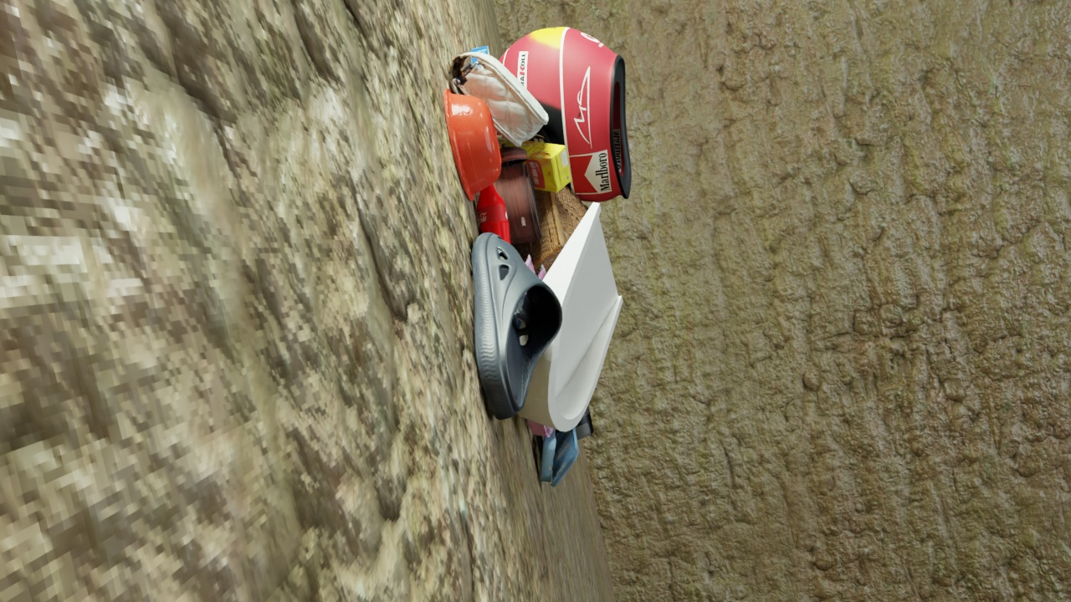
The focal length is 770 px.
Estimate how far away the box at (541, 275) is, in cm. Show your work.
Edges: (530, 256), (536, 435)
True size across the view ≈ 23.8 cm
Size in pixels = √((536 - 530)² + (435 - 256)²) = 179 px
Distance from the camera = focal length · true size / size in pixels = 770 · 23.8 / 179 = 102.4 cm
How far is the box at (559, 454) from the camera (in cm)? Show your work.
Edges: (554, 430), (554, 486)
True size across the view ≈ 8.4 cm
Size in pixels = 486 - 430 = 56 px
Distance from the camera = focal length · true size / size in pixels = 770 · 8.4 / 56 = 115.5 cm
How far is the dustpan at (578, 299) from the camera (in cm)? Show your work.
Edges: (598, 204), (558, 429)
True size across the view ≈ 28.7 cm
Size in pixels = √((598 - 558)² + (429 - 204)²) = 229 px
Distance from the camera = focal length · true size / size in pixels = 770 · 28.7 / 229 = 96.5 cm
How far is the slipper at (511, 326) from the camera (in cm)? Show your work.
Edges: (498, 235), (504, 419)
True size across the view ≈ 19.1 cm
Size in pixels = √((504 - 498)² + (419 - 235)²) = 184 px
Distance from the camera = focal length · true size / size in pixels = 770 · 19.1 / 184 = 79.9 cm
